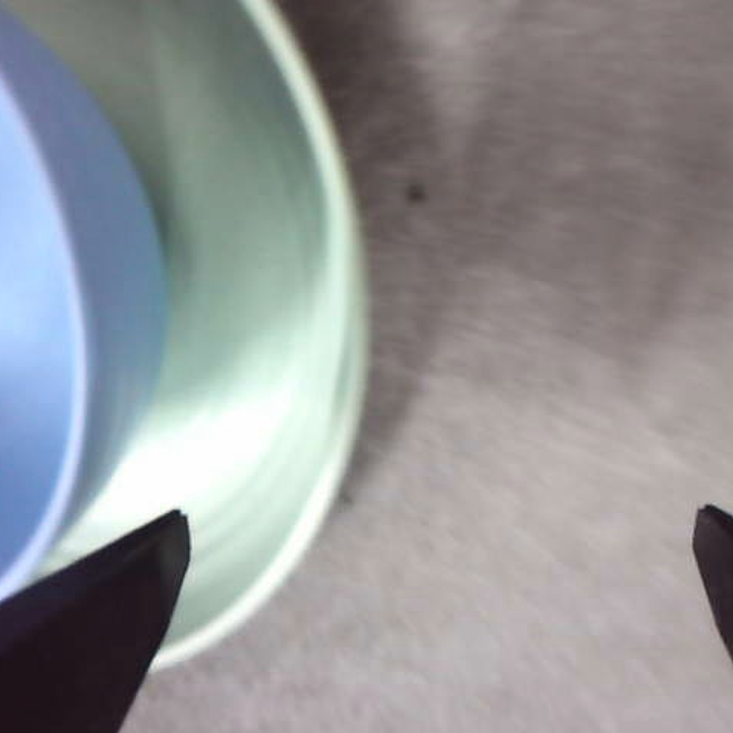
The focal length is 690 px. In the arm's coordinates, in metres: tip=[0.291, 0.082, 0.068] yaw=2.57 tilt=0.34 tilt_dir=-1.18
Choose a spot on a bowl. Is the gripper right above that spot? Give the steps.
Bowl: at (9, 338)
Going straight down, the gripper lands at: (493, 460)
Offset right in the image ≈ -0.124 m
Offset up in the image ≈ 0.024 m
Image right, in the arm's axes = (cos(yaw), sin(yaw)) = (cos(2.57), sin(2.57)) = (-0.841, 0.541)
Image up, in the arm's axes = (-sin(yaw), cos(yaw)) = (-0.541, -0.841)
Move = offset right × image right + offset up × image up = -0.124 × (-0.841, 0.541) + 0.024 × (-0.541, -0.841) = (0.091, -0.087) m
Target = tip + move = (0.291, 0.082) + (0.091, -0.087) = (0.382, -0.005) m
Length of the move = √(0.091² + (-0.087)²) = 0.126 m
Lined up (within 0.02 m)? 0.126 ≥ 0.02, so no
